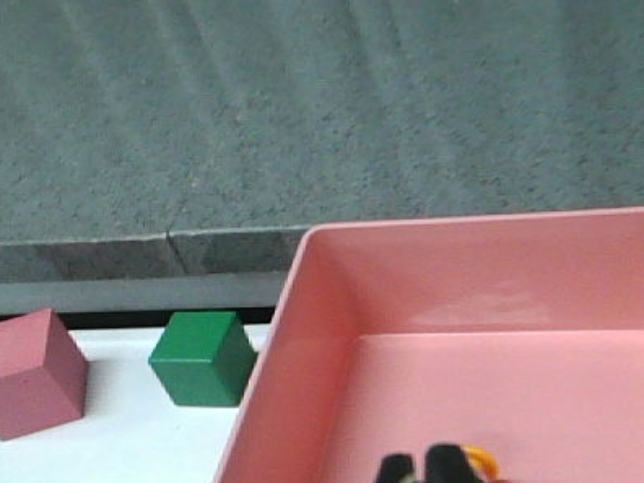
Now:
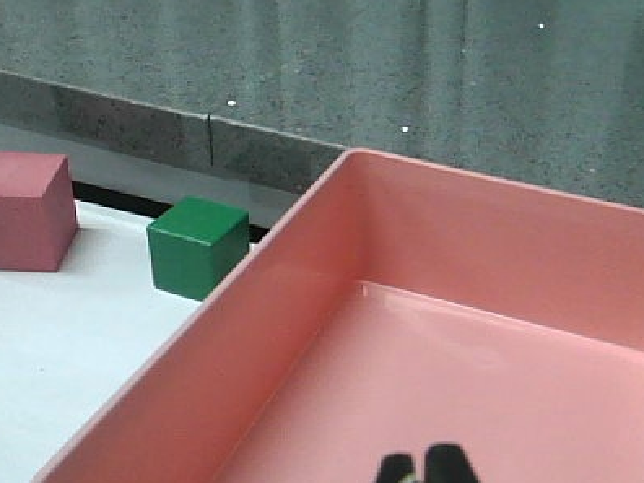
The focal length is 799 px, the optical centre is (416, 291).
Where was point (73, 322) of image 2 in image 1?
[113, 468]
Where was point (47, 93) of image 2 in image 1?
[13, 253]
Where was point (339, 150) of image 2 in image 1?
[299, 231]
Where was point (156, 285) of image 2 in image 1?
[175, 402]
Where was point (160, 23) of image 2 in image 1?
[93, 131]
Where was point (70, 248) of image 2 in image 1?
[87, 388]
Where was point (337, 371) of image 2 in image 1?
[364, 446]
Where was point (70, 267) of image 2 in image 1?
[93, 409]
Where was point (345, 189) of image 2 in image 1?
[318, 271]
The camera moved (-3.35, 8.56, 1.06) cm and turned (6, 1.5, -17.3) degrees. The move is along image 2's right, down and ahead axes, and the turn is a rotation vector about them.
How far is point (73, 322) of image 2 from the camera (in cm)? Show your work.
Same point in image 1: (113, 468)
Lens distortion: small
Corrected for the turn = (113, 468) rotated by (-6, -1.5, 17.3) degrees = (29, 453)
Disparity in y = 453 - 322 = 131 px
Pixels from centre = 453 - 291 = 162 px
Depth = (focal length * move down - pixels from centre * move ahead) / disparity = (799 * 8.56 - 162 * 1.06) / 131 = (6839.44 - 171.72) / 131 = 6667.72 / 131 = 50.9 cm
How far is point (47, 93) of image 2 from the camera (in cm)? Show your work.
Same point in image 1: (13, 253)
Lens distortion: small
Corrected for the turn = (13, 253) rotated by (-6, -1.5, 17.3) degrees = (7, 213)
Disparity in y = 213 - 93 = 120 px
Pixels from centre = 213 - 291 = -78 px
Depth = (focal length * move down - pixels from centre * move ahead) / disparity = (799 * 8.56 - (-78) * 1.06) / 120 = (6839.44 - (-82.68)) / 120 = 6922.12 / 120 = 57.7 cm
